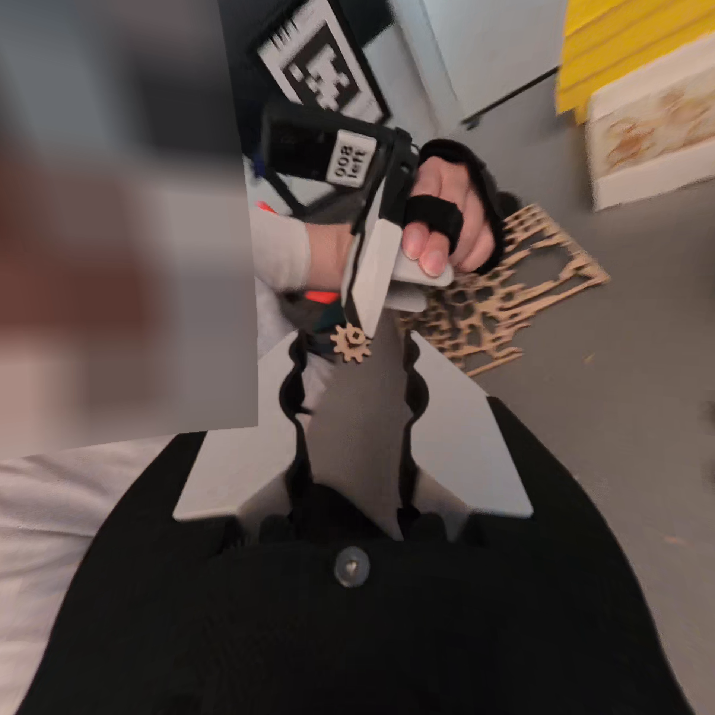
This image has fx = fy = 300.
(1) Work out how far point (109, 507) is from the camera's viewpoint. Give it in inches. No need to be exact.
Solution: about 10 in
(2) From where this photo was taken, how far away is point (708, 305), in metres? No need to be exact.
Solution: about 0.20 m
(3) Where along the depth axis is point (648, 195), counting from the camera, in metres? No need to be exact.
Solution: about 0.28 m
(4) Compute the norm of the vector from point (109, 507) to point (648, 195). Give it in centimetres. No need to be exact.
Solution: about 55 cm
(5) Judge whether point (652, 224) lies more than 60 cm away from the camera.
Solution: no
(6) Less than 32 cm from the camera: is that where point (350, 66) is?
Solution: no
